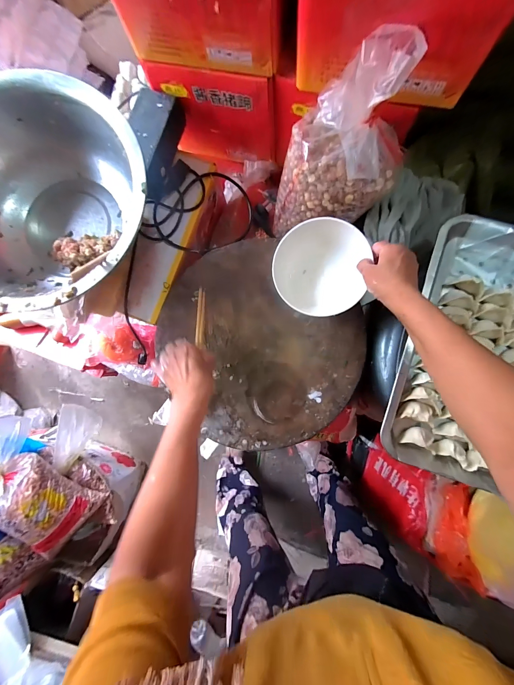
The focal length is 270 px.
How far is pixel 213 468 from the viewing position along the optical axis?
1.12m

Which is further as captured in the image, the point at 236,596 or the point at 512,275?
the point at 236,596

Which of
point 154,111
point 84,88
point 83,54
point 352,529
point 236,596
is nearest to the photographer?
point 84,88

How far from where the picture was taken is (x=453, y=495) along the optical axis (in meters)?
0.65

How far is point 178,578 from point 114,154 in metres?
0.57

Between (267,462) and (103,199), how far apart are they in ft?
3.41

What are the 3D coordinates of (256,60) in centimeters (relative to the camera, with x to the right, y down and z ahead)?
(0.0, -40.4, 38.7)

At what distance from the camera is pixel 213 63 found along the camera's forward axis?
407 mm

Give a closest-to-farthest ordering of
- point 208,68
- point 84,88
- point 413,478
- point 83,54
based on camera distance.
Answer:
1. point 84,88
2. point 208,68
3. point 413,478
4. point 83,54

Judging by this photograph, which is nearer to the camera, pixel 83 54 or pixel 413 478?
pixel 413 478

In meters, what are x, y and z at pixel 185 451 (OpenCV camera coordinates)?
(-0.089, 0.136, 0.339)

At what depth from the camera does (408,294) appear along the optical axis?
335 millimetres

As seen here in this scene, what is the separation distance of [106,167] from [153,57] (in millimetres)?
191

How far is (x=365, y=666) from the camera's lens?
22.0 cm

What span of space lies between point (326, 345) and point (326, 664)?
377 mm

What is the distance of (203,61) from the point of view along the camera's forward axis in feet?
1.33

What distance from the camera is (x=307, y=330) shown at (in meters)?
0.49

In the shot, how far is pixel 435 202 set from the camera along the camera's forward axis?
0.56 meters

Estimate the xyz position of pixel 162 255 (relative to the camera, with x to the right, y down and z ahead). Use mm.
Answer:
(-183, -168, 523)

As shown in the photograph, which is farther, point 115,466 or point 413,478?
point 115,466

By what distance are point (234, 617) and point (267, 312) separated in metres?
0.56

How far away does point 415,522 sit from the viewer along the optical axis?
69.1 centimetres

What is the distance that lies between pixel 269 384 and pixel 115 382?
93.6 centimetres
